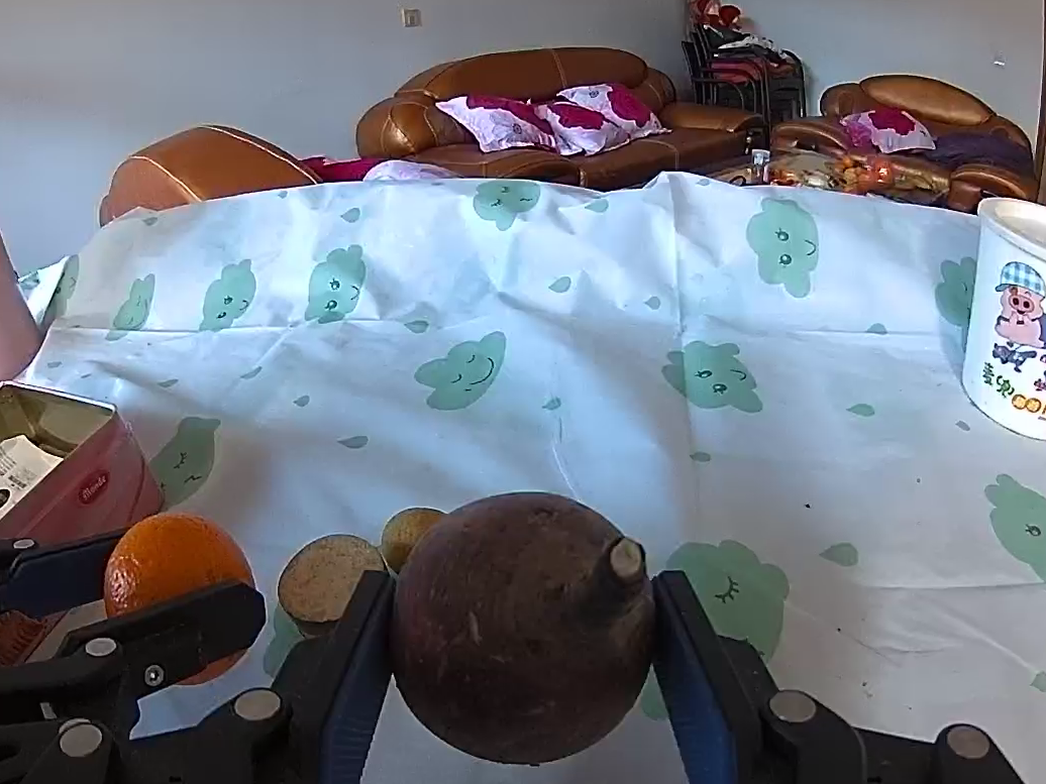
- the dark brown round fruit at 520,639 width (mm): 43
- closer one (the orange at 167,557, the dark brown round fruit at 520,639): dark brown round fruit
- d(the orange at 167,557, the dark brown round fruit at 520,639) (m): 0.10
